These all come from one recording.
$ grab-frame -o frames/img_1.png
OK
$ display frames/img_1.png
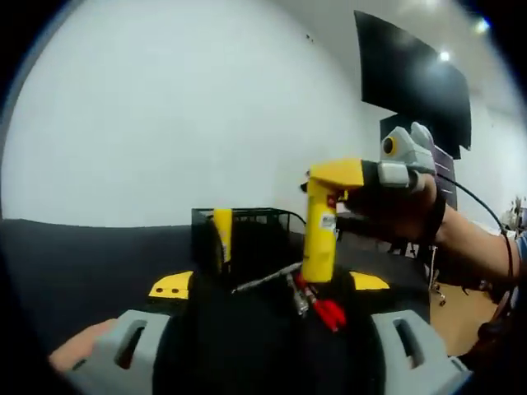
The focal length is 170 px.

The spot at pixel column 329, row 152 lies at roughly 1.123 meters from the camera.
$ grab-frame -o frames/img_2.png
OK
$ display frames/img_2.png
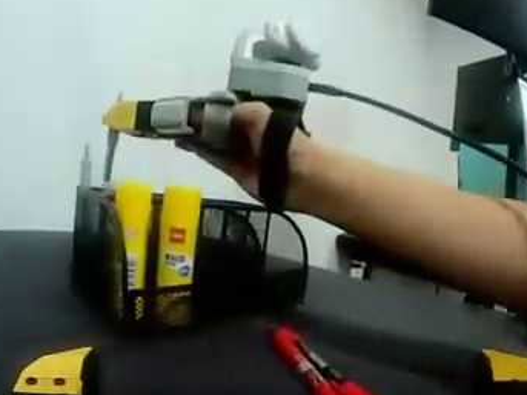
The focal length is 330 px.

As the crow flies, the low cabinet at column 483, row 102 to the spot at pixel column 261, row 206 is 0.945 meters.
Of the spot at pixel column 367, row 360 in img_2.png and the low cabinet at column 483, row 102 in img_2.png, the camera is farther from the low cabinet at column 483, row 102 in img_2.png.
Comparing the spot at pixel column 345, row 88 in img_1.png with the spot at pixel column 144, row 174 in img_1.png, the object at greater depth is the spot at pixel column 345, row 88 in img_1.png.
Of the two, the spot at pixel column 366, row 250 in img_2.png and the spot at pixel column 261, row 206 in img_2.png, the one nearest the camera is the spot at pixel column 261, row 206 in img_2.png.
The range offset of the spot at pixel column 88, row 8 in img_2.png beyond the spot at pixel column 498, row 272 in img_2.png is 0.268 meters.
